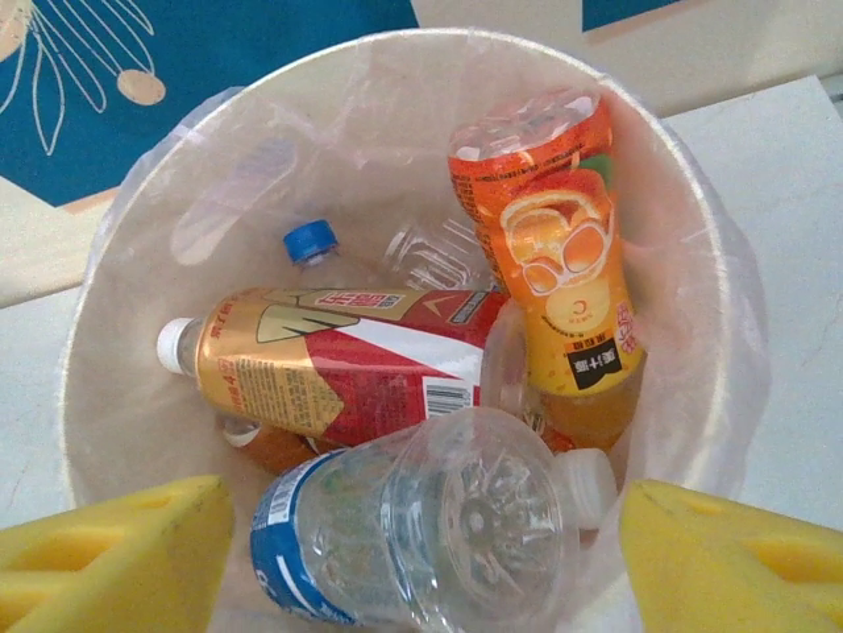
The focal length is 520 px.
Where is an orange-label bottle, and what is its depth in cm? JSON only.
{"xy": [536, 194], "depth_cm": 18.4}
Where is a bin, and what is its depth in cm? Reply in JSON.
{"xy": [337, 137], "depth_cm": 27.8}
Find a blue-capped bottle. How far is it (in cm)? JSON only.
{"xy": [314, 251], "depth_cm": 30.8}
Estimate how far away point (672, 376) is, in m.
0.154
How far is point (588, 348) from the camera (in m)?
0.225
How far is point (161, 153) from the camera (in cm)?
24.7
